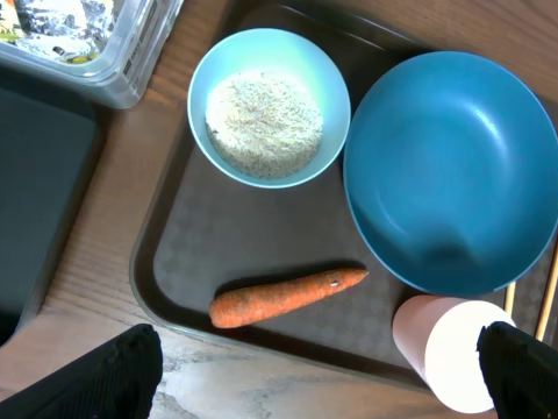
Tell me the distance between the camera and the point at <258, 249>. (in m) 0.319 m
How far away does the point at <215, 381> sit from the point where this was shot? (in m) 0.313 m
Estimate the distance from the camera to the point at <494, 189>. (in m) 0.340 m
Relative to the camera, is the point at <300, 375> nearer than the point at <99, 83>? Yes or no? no
Could you estimate how far the point at <157, 180> is from the camera? (in m) 0.316 m
What's the distance between the point at <215, 381> and the point at <157, 180>? (in m) 0.169 m
